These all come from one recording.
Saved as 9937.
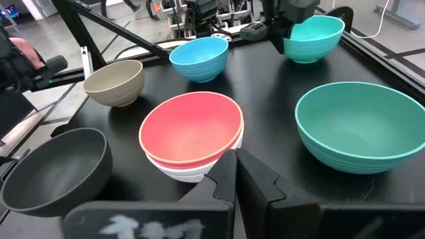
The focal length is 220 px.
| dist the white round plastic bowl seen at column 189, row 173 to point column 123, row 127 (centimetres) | 29.7 |
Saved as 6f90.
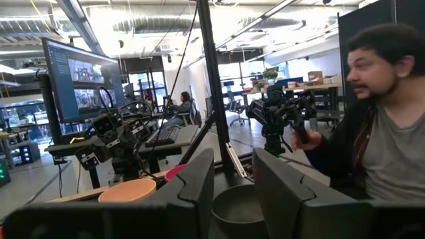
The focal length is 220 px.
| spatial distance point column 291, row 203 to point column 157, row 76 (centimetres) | 551.9 |
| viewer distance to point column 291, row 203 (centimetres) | 6.5 |
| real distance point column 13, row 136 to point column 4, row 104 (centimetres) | 70.6 |
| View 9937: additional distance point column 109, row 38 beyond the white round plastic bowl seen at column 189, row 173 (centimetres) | 343.1 |
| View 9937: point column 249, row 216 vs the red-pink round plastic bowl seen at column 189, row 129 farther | red-pink round plastic bowl seen at column 189, row 129 |
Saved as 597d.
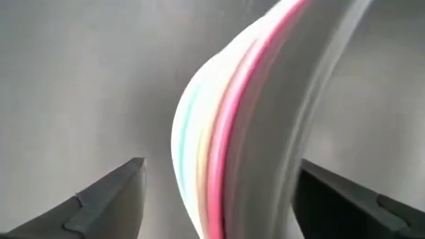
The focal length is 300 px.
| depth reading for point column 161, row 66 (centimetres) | 26.1 |
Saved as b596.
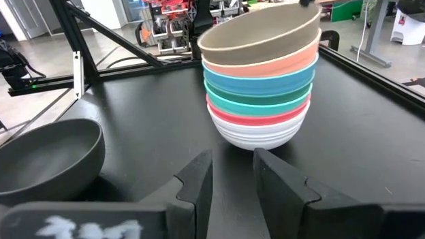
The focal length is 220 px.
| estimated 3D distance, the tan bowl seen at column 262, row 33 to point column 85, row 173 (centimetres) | 31.7 |
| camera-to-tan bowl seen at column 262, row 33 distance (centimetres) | 33.1 |
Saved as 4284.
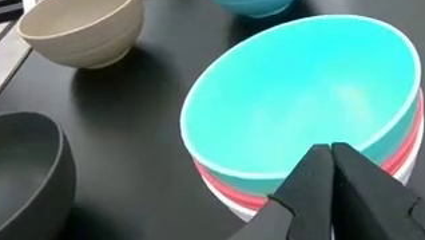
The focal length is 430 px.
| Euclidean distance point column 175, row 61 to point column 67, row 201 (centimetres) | 23.8 |
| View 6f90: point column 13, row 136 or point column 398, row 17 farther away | point column 13, row 136 |
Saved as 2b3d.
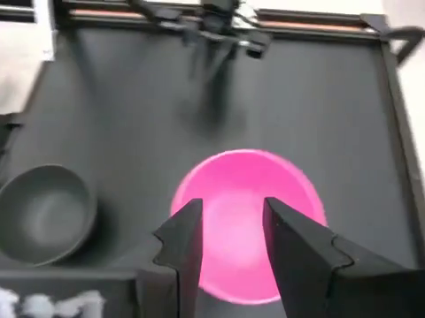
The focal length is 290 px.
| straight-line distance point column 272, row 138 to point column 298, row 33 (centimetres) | 30.3 |
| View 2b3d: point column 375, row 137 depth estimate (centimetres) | 58.1 |
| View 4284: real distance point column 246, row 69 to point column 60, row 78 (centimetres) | 34.7 |
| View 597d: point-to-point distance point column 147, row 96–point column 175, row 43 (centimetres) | 5.2 |
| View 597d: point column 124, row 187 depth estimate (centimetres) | 7.8 |
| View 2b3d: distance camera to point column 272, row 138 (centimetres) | 57.1 |
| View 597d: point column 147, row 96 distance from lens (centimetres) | 26.1 |
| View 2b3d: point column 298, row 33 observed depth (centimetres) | 69.5 |
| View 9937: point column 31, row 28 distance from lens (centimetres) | 528.1 |
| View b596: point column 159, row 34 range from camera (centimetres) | 278.1 |
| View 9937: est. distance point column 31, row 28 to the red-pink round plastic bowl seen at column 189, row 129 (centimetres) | 704.6 |
